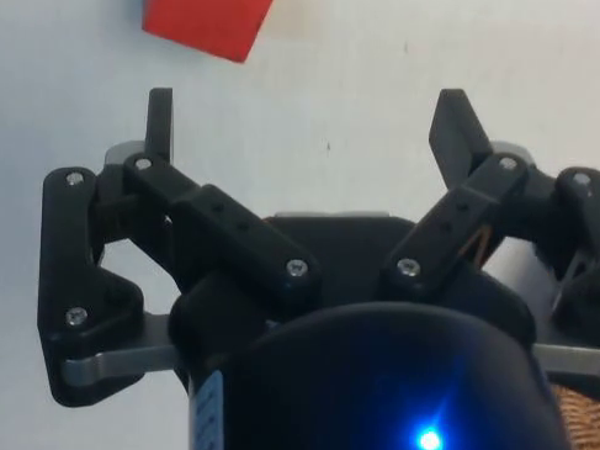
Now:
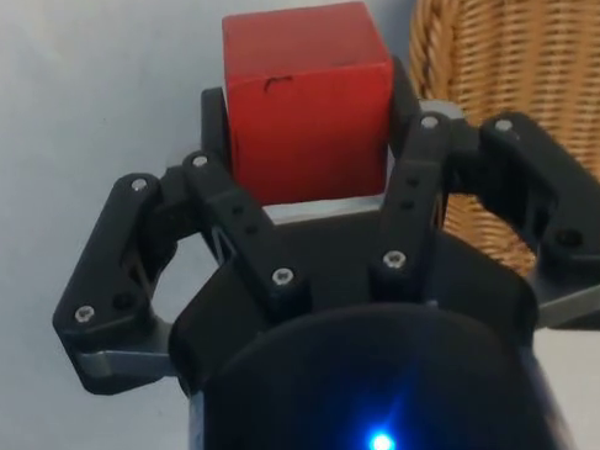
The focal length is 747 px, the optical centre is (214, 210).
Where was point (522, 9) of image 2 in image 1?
out of view
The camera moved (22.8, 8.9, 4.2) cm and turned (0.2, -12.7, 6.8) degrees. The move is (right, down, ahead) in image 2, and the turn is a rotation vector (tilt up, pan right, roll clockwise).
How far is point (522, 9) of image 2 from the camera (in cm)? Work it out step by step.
Match in image 1: out of view, so can't triangulate
Depth ≈ 37.4 cm
